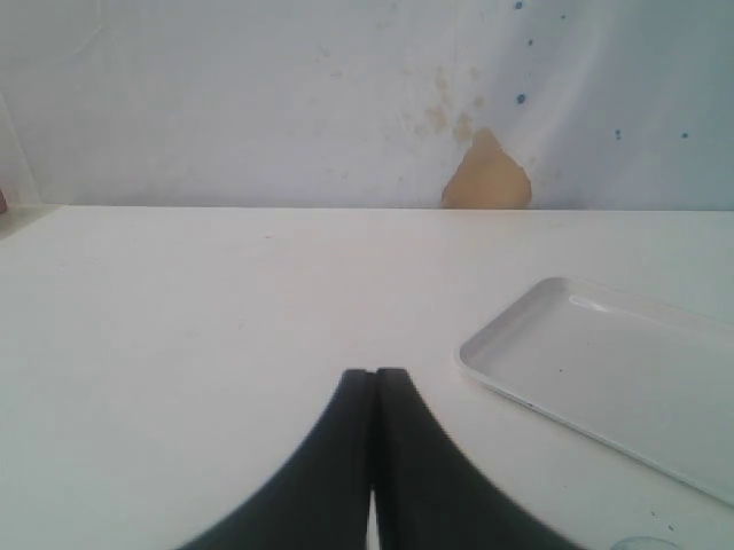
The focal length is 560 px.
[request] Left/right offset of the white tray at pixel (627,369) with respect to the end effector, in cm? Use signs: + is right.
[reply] 19.4
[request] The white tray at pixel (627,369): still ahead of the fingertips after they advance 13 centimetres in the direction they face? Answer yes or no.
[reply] yes
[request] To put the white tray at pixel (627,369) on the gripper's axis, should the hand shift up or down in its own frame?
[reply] down
